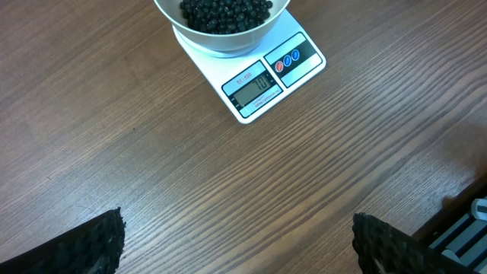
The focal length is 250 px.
Measured against the claw, the scale at (305,42) lies right.
Straight-line range from the fingertips to the bowl at (227,38): 214 millimetres.
Going by the hand-eye camera, the hand must shift toward the scale at (305,42) up.
The forward offset of the scale at (305,42) from the gripper's fingertips along the approach axis is 297 millimetres.
